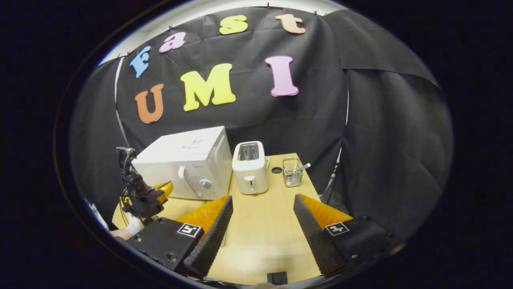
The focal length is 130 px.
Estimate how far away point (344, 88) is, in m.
0.607
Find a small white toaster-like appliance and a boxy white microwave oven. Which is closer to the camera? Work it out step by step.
Small white toaster-like appliance: at (248, 163), depth ≈ 45.1 cm
Boxy white microwave oven: at (186, 159), depth ≈ 36.2 cm
Comparison: 36.2 < 45.1
Closer to the camera: boxy white microwave oven
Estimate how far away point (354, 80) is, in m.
0.491
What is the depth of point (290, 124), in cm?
77.4
